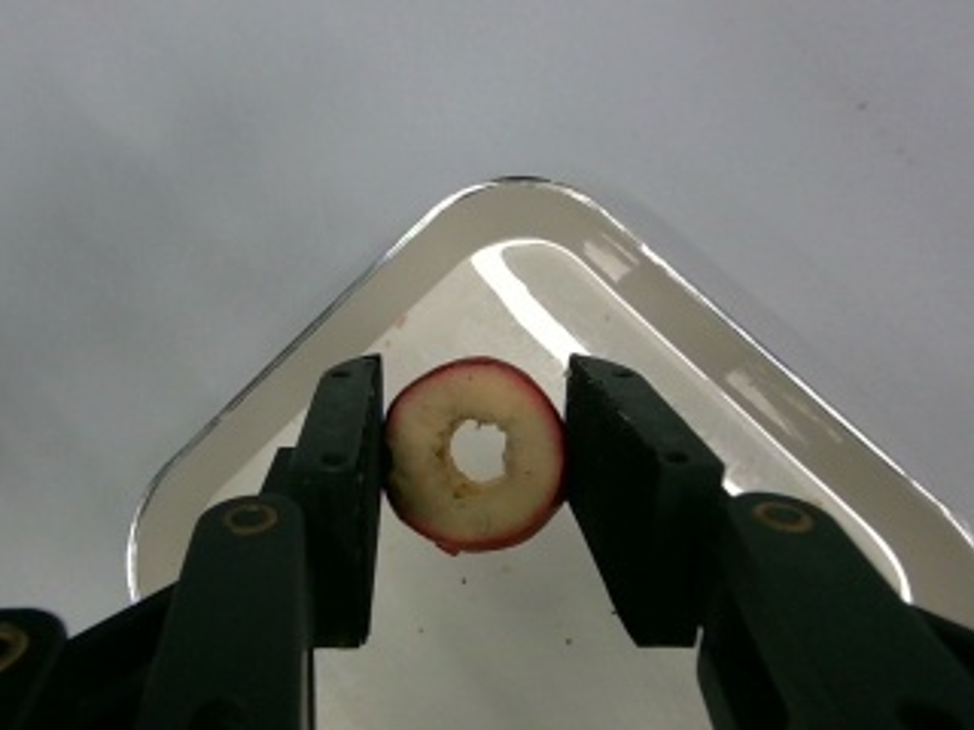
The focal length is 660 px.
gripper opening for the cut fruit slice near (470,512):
2.1 centimetres
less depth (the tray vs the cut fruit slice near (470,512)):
the cut fruit slice
